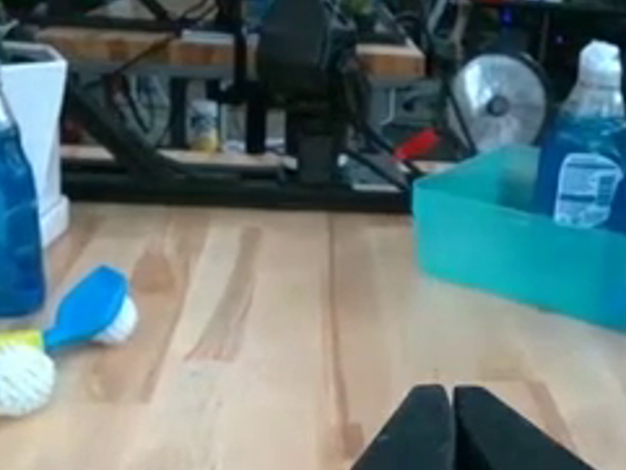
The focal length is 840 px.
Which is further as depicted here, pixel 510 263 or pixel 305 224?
pixel 305 224

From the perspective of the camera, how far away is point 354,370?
1.587 feet

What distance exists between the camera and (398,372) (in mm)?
481

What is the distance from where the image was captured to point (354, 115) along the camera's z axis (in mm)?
748

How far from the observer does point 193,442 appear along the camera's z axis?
0.410 m

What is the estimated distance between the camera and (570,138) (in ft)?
1.775

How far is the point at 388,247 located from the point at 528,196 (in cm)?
13.4

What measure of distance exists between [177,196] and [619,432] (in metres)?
0.464

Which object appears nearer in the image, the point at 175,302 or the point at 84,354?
the point at 84,354

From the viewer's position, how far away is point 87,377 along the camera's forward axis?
46.7cm

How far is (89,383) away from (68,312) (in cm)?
5.3

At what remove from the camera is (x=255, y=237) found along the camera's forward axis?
69.3 cm

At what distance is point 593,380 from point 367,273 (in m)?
0.201

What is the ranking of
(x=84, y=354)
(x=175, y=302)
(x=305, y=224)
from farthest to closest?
(x=305, y=224), (x=175, y=302), (x=84, y=354)

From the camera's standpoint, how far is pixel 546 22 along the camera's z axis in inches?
155.82

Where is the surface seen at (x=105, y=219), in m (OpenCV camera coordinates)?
(-0.169, -0.012, 0.720)

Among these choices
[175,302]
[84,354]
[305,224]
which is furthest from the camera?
[305,224]

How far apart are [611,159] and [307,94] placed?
11.54 inches

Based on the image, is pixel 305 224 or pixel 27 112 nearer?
pixel 27 112

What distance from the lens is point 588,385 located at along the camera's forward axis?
469mm

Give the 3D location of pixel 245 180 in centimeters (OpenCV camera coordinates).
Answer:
(-6.1, -5.0, 80.4)

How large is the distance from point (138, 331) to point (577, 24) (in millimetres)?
3852

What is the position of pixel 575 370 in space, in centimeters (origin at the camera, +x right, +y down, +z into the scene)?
(15.7, 8.1, 49.0)
